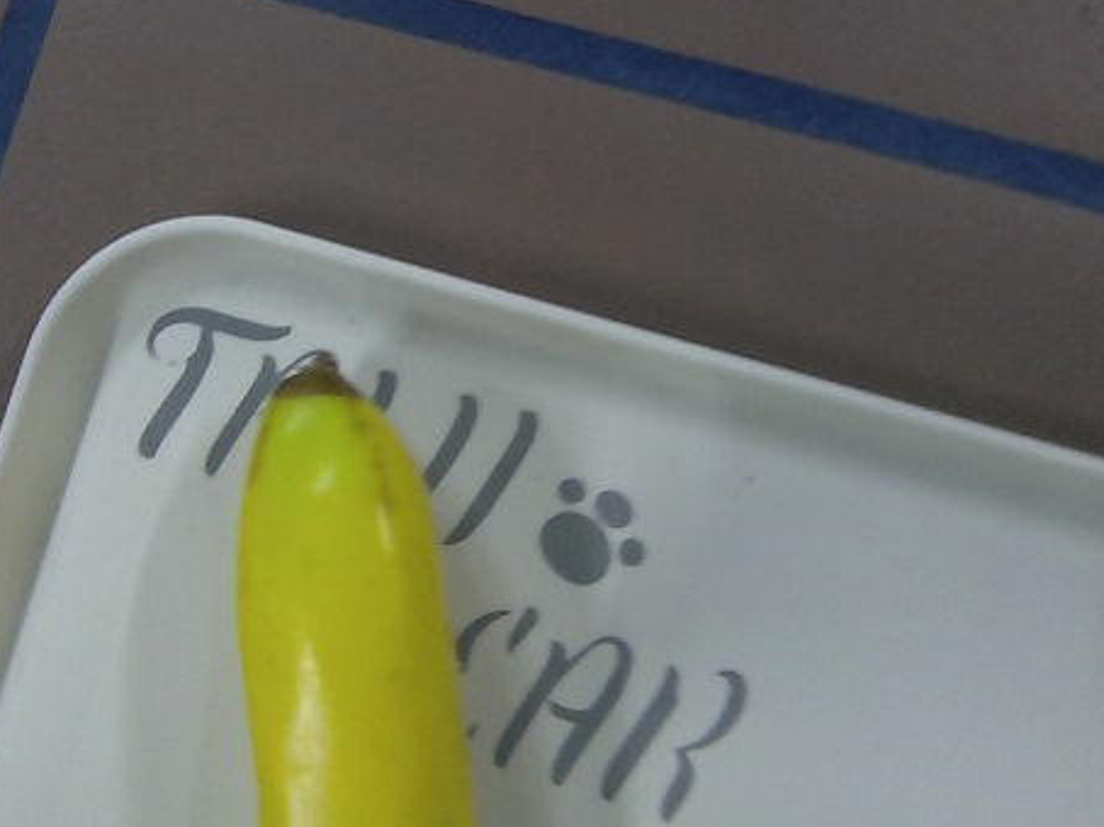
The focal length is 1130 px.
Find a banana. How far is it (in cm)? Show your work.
Pixel: (341, 611)
Edge pixels: (240, 623), (443, 605)
Apparent size = sqrt((443 - 240)^2 + (623 - 605)^2) = 204 px
Real size ≈ 3.4 cm
Depth = focal length * real size / apparent size = 1130 * 3.4 / 204 = 18.8 cm
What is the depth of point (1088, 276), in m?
0.21
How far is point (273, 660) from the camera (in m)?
0.18
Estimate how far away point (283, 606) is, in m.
0.18
